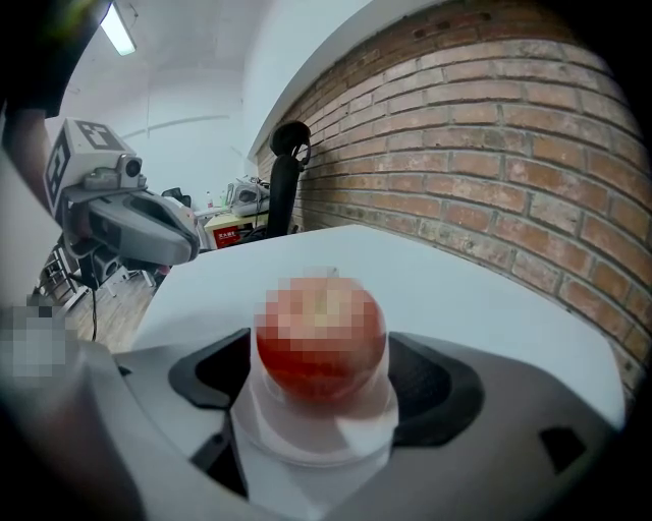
Out of pixel <213, 187> and pixel <418, 326>, closest to the camera is pixel <418, 326>.
Of pixel <258, 154> and pixel <260, 258>, the lower depth value goes to pixel <260, 258>.
How much farther pixel <372, 204> is than pixel <381, 255> from the camera: 17 centimeters.
In camera coordinates, pixel <268, 138> has a depth of 126 centimeters.
A straight line from pixel <260, 258> to pixel <418, 326> would be 31 centimeters long.
